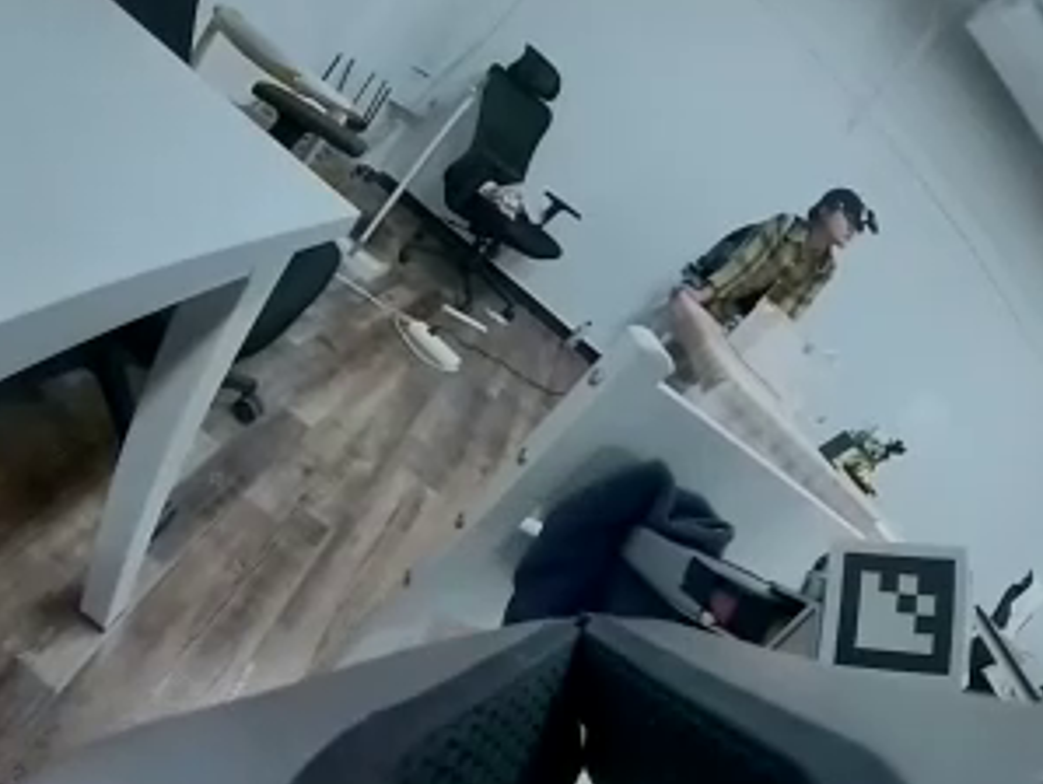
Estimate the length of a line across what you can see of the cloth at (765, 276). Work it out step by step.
Real size: about 42.5 cm
Endpoints: (732, 235), (796, 314)
Apparent size = sqrt((796 - 732)^2 + (314 - 235)^2) = 102 px
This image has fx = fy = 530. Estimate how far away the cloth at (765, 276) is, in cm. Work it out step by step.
Depth = focal length * real size / apparent size = 530 * 42.5 / 102 = 220.8 cm
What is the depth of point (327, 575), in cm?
95.8
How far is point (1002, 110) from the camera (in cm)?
236.7
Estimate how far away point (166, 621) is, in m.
0.668
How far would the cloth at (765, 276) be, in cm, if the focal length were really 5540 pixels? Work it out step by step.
Depth = focal length * real size / apparent size = 5540 * 42.5 / 102 = 2308.3 cm
